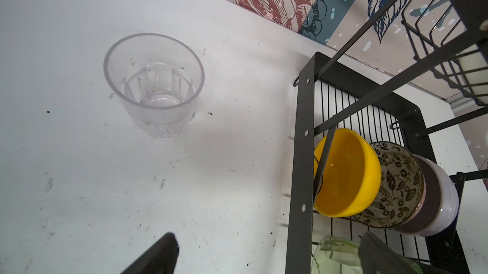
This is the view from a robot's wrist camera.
the mint flowered plate located at (x=396, y=205) left or right of hand: right
end effector to the yellow bowl located at (x=351, y=176) axial (millimeters): 141
left or right the yellow bowl located at (x=351, y=176): right
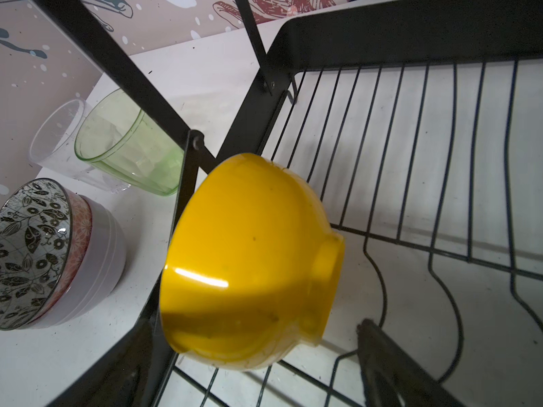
the dish rack located at (x=415, y=103) left or right of hand: right
end effector to the dish rack located at (x=415, y=103) axial (millimeters): 129
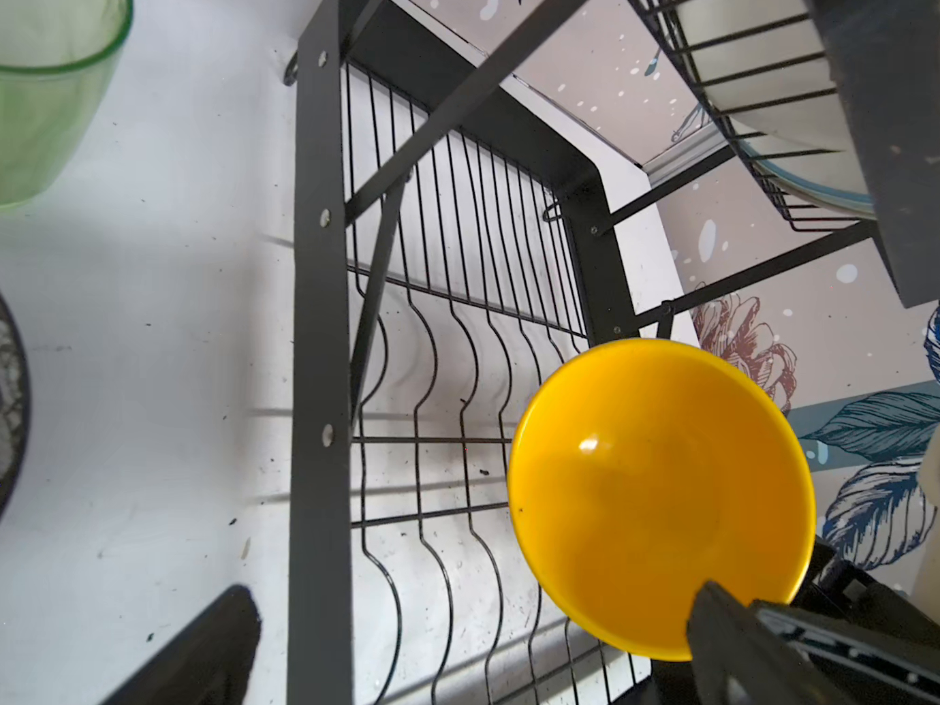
the green tumbler located at (x=35, y=5) left or right of hand: left
end effector to the green tumbler located at (x=35, y=5) axial (millimeters): 137
